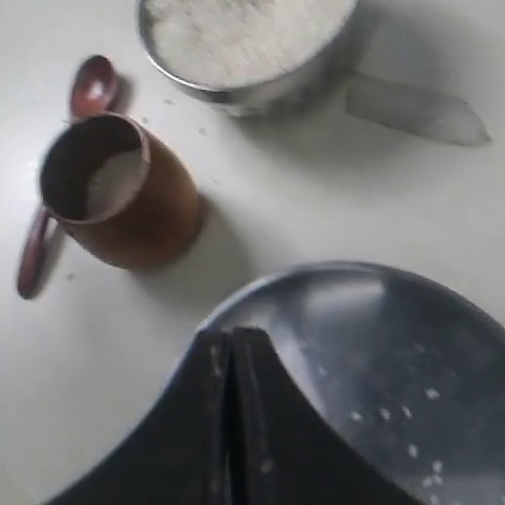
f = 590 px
Question: Tell me which way, left or right, the TCP should go for the spoon at (92,97).
Options: right | left
Answer: left

Question: Test item: indicate whether the steel bowl at (292,87) is located left or right of the gripper.
Options: right | left
Answer: right

Question: Going 10 cm along the direction the fingers point: short of the steel bowl at (292,87) still?
Options: No | Yes
Answer: Yes

